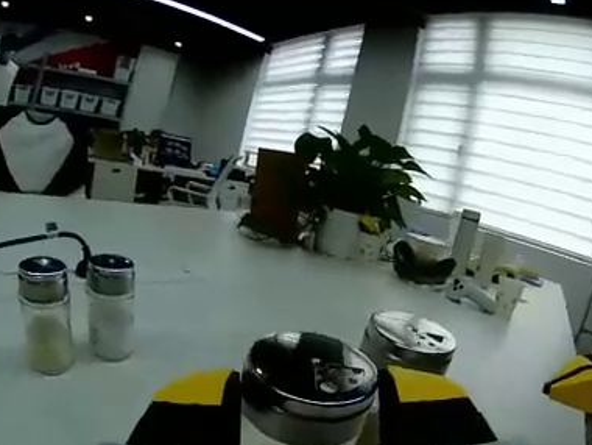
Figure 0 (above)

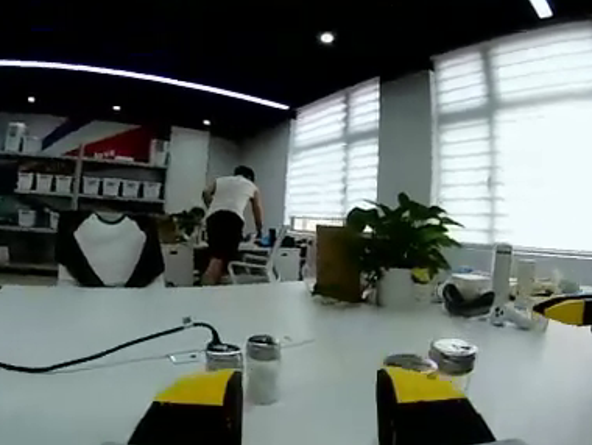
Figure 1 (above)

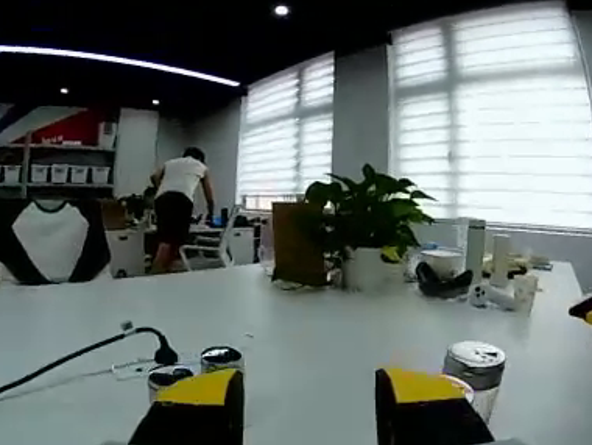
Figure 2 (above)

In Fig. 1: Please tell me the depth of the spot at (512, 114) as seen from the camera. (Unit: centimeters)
204.6 centimetres.
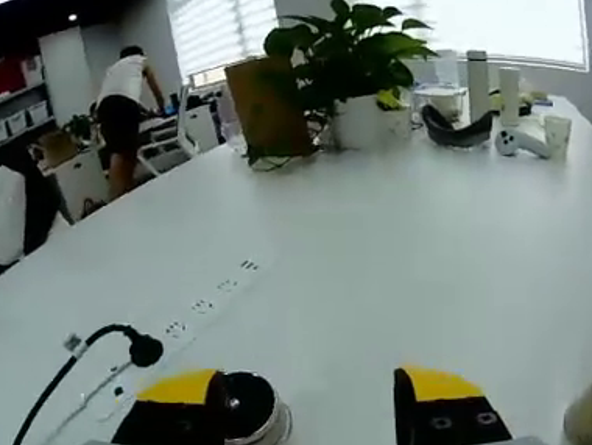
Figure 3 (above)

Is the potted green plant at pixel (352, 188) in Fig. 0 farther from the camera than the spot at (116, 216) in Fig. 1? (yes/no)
No.
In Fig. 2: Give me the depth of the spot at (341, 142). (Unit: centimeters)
304.1 centimetres.
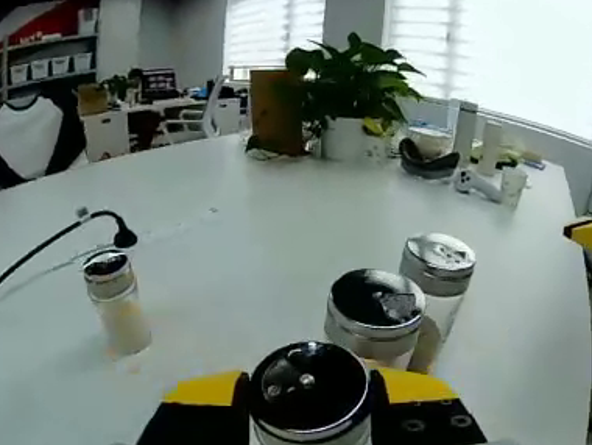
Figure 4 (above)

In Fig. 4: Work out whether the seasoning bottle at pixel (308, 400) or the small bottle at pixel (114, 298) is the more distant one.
The small bottle.
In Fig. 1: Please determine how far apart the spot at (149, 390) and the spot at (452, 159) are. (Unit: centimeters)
274.2 centimetres.
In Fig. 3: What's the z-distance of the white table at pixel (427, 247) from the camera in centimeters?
37.2 centimetres.
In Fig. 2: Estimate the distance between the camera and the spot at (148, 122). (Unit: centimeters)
478.5 centimetres.
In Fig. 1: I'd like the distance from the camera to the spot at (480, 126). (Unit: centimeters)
229.8 centimetres.
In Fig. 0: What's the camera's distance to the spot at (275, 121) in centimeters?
385.2 centimetres.
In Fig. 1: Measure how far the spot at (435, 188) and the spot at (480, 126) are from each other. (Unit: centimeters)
67.9 centimetres.
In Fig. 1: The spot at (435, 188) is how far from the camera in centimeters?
264.8 centimetres.
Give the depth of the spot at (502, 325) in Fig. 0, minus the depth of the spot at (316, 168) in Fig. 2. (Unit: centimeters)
-281.3 centimetres.
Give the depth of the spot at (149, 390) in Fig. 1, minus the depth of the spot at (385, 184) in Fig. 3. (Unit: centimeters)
-16.6 centimetres.
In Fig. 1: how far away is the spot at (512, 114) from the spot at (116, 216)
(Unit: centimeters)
269.0 centimetres.
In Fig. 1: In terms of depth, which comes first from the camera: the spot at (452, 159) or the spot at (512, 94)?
The spot at (512, 94).
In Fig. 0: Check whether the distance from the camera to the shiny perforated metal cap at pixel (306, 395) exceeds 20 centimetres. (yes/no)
No.
